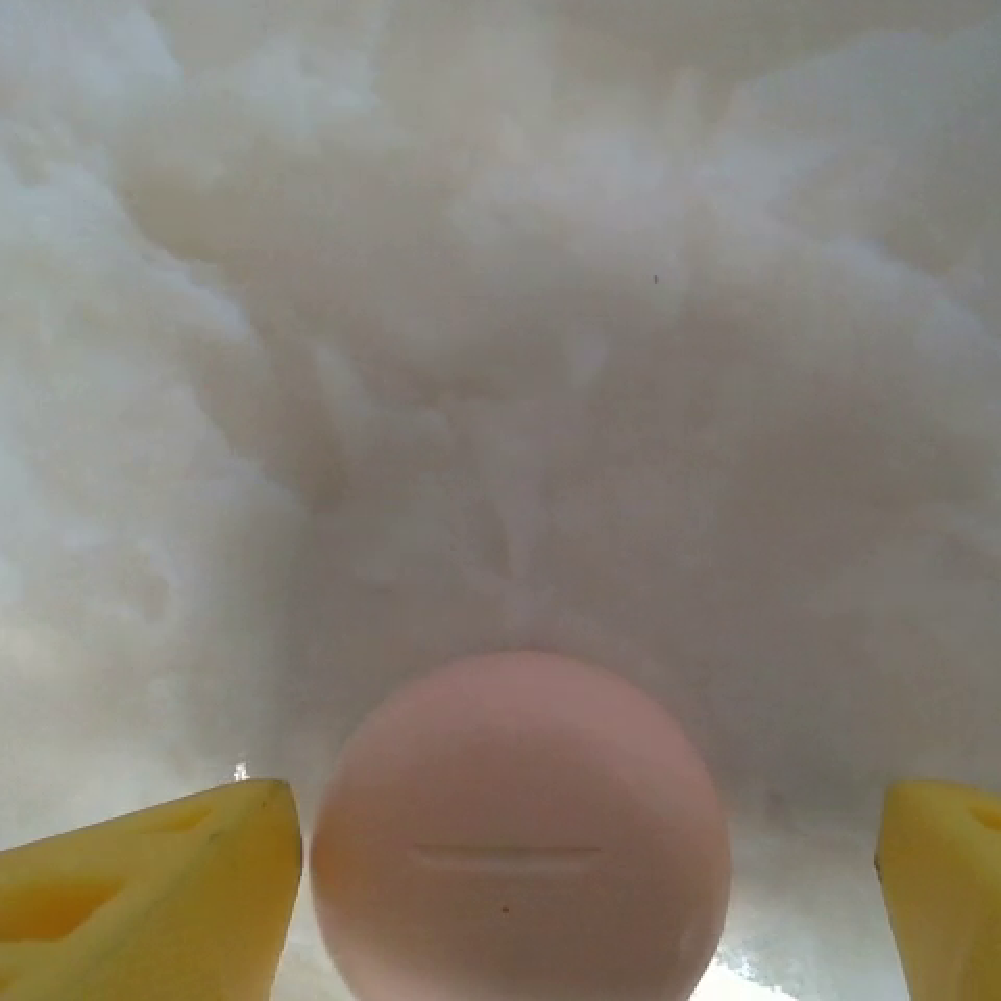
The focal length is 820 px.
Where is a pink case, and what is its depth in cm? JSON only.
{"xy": [524, 824], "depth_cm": 9.1}
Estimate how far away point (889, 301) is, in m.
0.101
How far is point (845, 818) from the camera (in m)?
0.106
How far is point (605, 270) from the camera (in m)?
0.103
